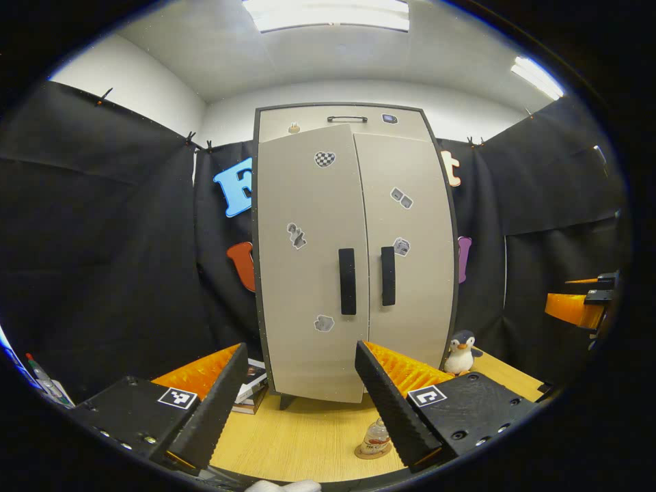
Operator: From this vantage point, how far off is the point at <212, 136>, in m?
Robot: 1.462
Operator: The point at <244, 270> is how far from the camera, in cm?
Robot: 105.9
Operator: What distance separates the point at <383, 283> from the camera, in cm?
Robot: 43.8
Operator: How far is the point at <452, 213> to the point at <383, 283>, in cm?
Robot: 27.5
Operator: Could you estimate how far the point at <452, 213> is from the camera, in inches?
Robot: 19.0
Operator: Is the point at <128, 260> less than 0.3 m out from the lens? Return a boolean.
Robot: False
